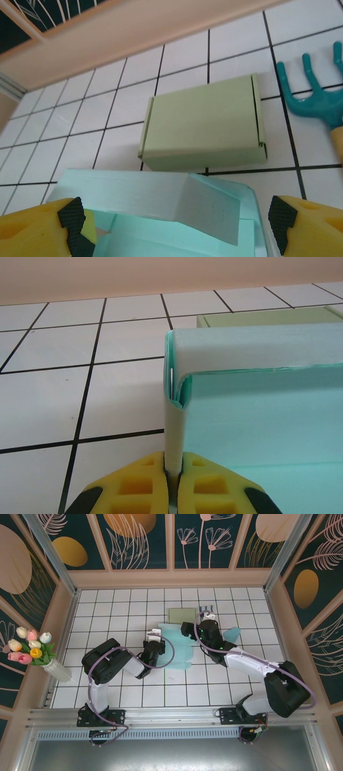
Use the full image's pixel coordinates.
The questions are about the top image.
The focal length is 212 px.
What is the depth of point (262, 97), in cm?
28.4
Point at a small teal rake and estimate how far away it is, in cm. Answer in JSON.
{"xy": [316, 88], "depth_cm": 25.1}
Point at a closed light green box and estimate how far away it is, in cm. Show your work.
Location: (203, 128)
Edge pixels: (141, 135), (262, 118)
Size in the image = √((262 - 141)² + (135 - 118)²) = 122 px
Actual size ≈ 15.2 cm
Distance = focal length × actual size / size in the image = 212 × 15.2 / 122 = 26.4 cm
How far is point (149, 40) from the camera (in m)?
0.490
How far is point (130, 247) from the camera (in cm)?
25.7
